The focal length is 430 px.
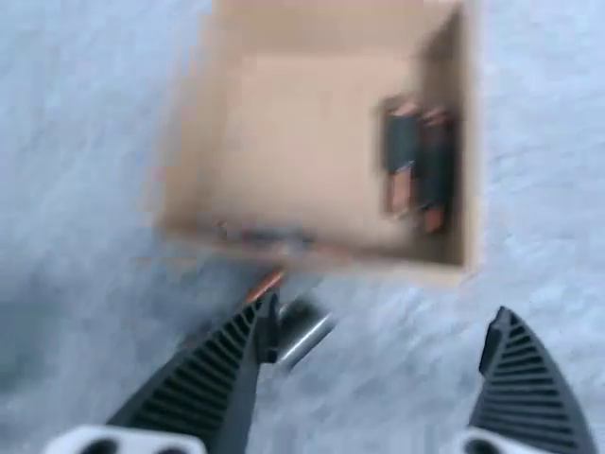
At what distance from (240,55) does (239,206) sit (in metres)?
0.105

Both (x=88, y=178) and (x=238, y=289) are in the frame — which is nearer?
(x=238, y=289)

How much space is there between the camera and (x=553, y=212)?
22.7cm

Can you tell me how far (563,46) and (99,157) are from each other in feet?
0.999

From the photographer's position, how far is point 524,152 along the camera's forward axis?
0.241m

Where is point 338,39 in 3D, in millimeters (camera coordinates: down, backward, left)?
(-117, -265, -15)

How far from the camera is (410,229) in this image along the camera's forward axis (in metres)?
0.234

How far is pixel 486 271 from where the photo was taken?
222 millimetres

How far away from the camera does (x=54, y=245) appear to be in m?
0.269

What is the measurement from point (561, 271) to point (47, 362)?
0.928 ft

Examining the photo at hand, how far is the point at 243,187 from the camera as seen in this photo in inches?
10.22

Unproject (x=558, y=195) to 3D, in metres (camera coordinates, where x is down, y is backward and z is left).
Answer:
(-0.017, -0.230, -0.131)

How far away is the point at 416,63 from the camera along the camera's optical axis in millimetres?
270

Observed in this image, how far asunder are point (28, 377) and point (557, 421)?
268mm

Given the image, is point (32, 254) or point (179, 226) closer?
point (179, 226)

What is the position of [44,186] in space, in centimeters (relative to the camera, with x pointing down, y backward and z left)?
(-2.7, -28.6, 18.0)

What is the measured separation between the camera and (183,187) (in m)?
0.228

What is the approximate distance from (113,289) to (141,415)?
0.194 metres

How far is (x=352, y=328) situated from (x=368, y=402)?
0.118 ft

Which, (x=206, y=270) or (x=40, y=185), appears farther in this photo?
(x=40, y=185)

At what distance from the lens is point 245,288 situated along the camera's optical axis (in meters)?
0.239
